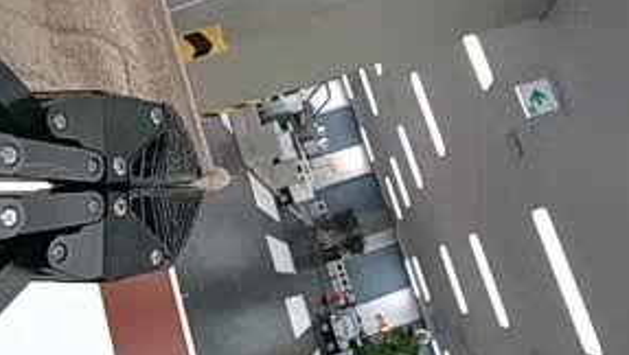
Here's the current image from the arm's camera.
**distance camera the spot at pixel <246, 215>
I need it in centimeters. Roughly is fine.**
582 centimeters

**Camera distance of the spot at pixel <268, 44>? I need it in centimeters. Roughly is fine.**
239 centimeters

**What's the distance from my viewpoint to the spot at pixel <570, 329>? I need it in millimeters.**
3968 millimeters

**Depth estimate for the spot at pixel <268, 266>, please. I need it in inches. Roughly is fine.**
242 inches

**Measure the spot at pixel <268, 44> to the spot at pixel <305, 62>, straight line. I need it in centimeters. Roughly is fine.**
32 centimeters

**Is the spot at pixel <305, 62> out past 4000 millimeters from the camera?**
no

